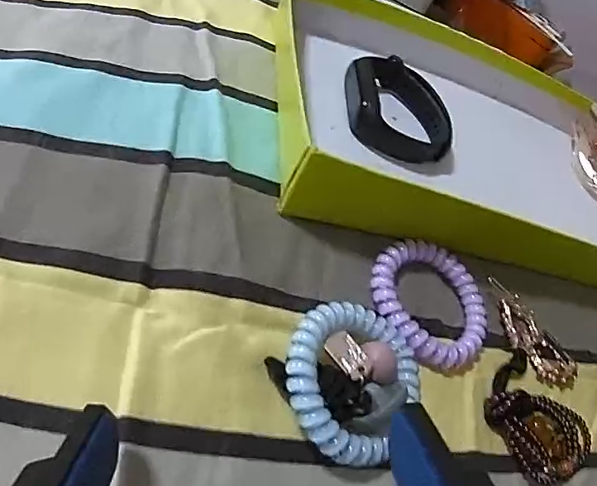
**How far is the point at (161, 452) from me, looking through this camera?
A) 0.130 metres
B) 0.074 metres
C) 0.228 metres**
A

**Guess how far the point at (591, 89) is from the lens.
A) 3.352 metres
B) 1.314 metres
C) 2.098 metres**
B

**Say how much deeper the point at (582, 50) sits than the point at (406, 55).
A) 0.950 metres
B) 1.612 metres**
A

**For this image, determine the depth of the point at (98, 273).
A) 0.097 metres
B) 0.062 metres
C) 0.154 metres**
C

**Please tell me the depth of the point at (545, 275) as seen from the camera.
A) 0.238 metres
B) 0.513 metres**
A

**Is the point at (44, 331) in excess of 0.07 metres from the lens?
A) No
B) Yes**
B

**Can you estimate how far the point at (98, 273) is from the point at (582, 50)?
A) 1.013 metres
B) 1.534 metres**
B

